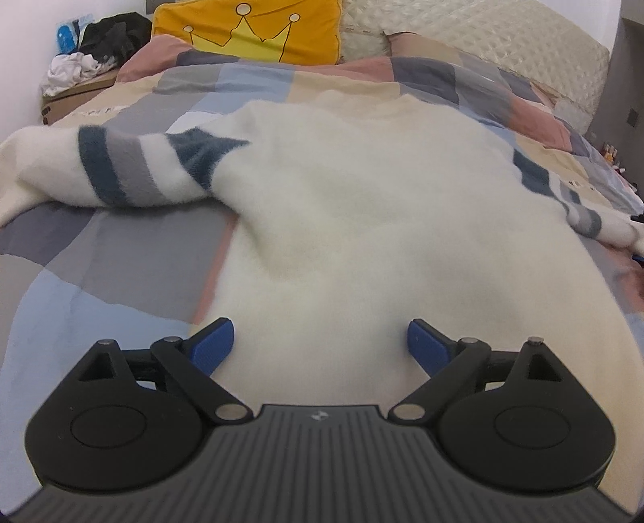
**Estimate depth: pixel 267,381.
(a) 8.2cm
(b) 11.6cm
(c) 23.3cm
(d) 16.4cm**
(d)

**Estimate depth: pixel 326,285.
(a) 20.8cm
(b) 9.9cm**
(a)

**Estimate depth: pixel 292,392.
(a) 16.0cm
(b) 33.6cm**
(a)

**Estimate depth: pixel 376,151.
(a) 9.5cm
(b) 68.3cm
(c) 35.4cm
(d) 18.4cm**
(c)

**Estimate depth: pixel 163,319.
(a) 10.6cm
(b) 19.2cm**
(b)

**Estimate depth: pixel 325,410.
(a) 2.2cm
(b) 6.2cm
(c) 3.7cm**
(b)

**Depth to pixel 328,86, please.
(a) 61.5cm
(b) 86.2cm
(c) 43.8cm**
(a)

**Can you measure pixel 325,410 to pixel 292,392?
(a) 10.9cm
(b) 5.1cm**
(a)

